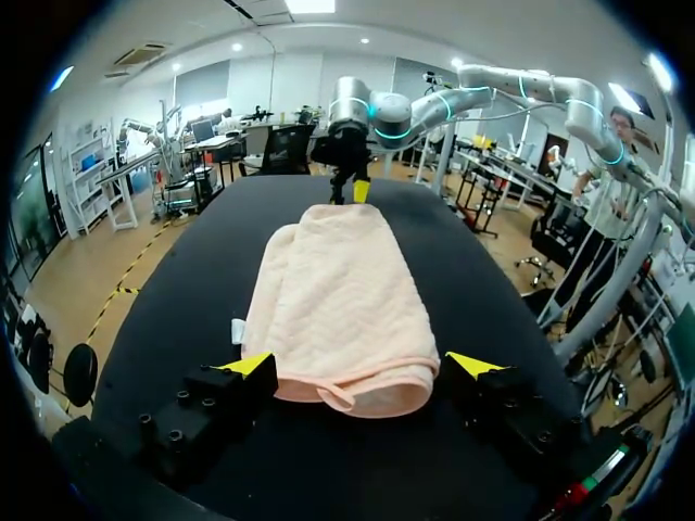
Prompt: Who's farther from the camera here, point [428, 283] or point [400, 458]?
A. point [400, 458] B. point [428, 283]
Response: B

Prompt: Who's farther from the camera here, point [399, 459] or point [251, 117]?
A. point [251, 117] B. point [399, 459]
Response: A

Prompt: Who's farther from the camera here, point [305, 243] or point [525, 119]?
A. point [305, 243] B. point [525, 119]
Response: B

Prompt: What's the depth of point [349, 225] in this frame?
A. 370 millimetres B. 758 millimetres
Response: A

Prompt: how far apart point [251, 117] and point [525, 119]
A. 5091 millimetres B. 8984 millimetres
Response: A

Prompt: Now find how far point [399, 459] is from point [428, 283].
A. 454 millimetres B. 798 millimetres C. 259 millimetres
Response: C

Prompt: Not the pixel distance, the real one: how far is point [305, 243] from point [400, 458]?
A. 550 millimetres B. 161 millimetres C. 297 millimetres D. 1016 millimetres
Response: C

